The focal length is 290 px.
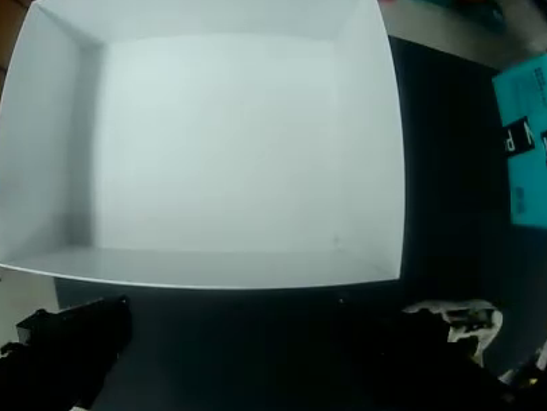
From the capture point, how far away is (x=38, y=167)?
9.53 inches

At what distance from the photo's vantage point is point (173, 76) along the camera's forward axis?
0.325 m

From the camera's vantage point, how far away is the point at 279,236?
35.1 centimetres

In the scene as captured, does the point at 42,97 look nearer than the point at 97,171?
Yes

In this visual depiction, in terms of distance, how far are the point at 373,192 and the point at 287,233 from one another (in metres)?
0.126

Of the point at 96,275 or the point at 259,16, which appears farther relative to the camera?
the point at 259,16

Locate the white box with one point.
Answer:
(196, 125)

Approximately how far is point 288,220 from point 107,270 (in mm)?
217

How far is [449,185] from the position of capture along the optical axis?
1.276 ft

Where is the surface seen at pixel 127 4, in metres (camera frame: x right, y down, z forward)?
(-0.157, -0.232, 0.234)

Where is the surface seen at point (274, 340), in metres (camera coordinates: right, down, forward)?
(0.006, 0.180, 0.353)

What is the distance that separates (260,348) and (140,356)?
16.9 centimetres

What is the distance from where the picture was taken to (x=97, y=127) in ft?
1.022

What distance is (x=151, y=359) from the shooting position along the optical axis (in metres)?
0.329

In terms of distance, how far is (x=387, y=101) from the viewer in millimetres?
233

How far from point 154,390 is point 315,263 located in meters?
0.305

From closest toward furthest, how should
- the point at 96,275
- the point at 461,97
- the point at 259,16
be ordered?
the point at 96,275 < the point at 259,16 < the point at 461,97

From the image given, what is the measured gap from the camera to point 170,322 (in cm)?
33.2
